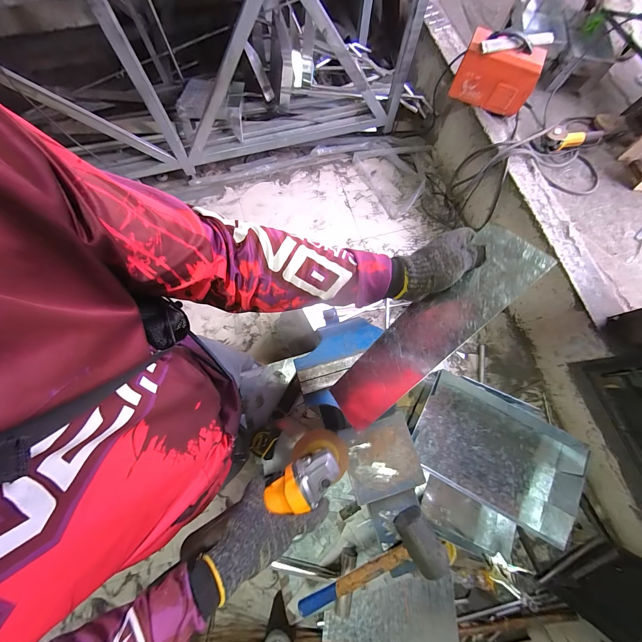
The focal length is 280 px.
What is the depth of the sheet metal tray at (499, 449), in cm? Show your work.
Edge pixels: (422, 407), (581, 497)
Real size ~ 45.3 cm
Size in pixels = sqrt((581 - 422)**2 + (497 - 407)**2) = 183 px
Distance from the camera = focal length * real size / size in pixels = 280 * 45.3 / 183 = 69.3 cm
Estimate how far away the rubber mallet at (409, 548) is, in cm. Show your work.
Edge pixels: (303, 617), (422, 513)
Real size ~ 31.9 cm
Size in pixels = sqrt((422 - 303)**2 + (617 - 513)**2) = 158 px
Distance from the camera = focal length * real size / size in pixels = 280 * 31.9 / 158 = 56.5 cm
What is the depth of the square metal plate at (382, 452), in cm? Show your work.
Edge pixels: (376, 420), (401, 493)
Real size ~ 16.2 cm
Size in pixels = sqrt((401 - 376)**2 + (493 - 420)**2) = 77 px
Distance from the camera = focal length * real size / size in pixels = 280 * 16.2 / 77 = 58.9 cm
